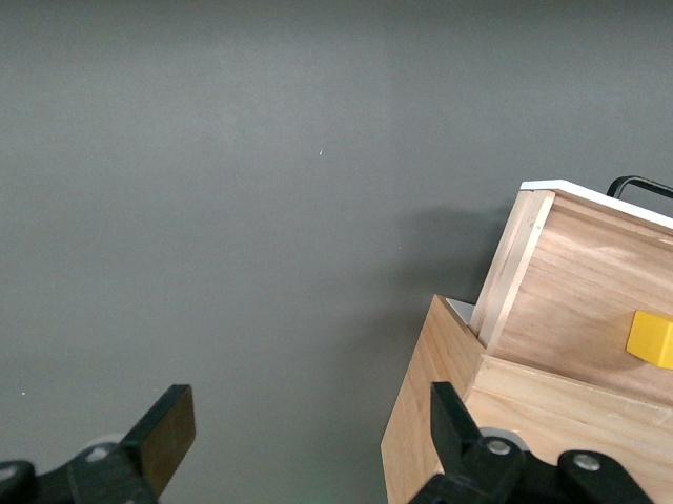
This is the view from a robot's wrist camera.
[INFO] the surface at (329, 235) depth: 56.6 centimetres.
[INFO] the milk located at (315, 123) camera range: Not in view.
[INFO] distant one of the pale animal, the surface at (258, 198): Pale animal not found.
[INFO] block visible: True.
